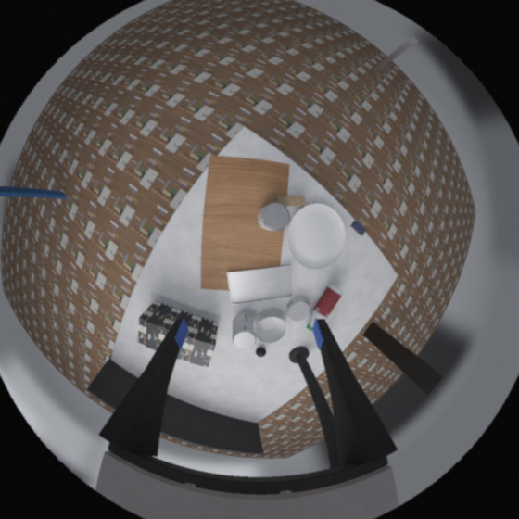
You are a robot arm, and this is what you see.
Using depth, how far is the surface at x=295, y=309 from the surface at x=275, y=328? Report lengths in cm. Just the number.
11.0
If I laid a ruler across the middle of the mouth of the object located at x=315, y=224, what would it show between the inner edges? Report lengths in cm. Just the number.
22.2
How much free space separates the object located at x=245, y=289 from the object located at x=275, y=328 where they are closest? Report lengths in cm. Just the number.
5.4
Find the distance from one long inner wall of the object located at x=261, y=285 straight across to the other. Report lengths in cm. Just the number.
10.9
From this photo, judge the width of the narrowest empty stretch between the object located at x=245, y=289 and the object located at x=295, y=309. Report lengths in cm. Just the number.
1.5
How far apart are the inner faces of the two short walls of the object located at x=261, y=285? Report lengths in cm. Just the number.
20.5
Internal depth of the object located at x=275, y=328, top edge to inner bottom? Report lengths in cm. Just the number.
4.6
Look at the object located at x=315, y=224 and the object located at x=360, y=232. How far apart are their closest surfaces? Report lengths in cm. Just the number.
3.9
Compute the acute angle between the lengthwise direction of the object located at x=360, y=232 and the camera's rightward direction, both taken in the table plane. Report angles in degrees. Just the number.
33
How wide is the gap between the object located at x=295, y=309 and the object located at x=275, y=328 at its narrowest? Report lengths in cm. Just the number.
2.5
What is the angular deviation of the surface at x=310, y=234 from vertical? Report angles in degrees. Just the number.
90
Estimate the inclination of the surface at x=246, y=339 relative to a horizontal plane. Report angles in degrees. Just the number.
0
